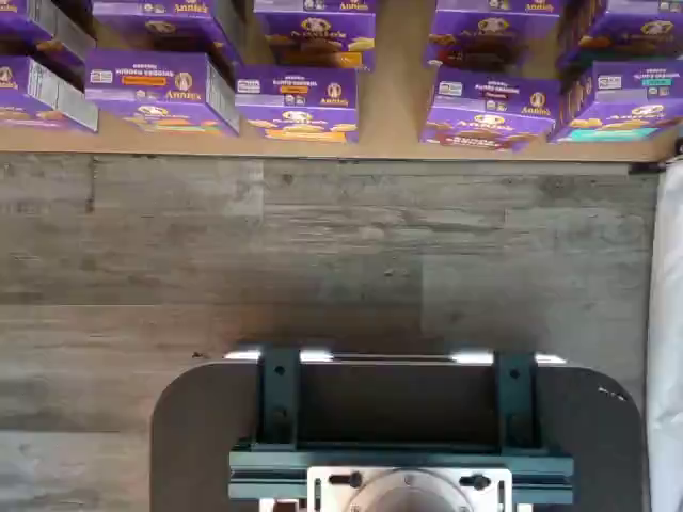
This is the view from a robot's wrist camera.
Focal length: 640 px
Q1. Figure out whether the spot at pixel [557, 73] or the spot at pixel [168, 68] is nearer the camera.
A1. The spot at pixel [168, 68] is in front.

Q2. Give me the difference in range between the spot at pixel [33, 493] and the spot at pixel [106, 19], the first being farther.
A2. Around 272 mm, I think.

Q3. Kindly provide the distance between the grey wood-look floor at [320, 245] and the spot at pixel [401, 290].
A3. About 143 mm.

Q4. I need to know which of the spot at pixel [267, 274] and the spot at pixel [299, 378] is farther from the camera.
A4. The spot at pixel [267, 274], by depth.

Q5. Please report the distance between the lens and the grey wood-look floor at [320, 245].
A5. 988 mm, roughly.

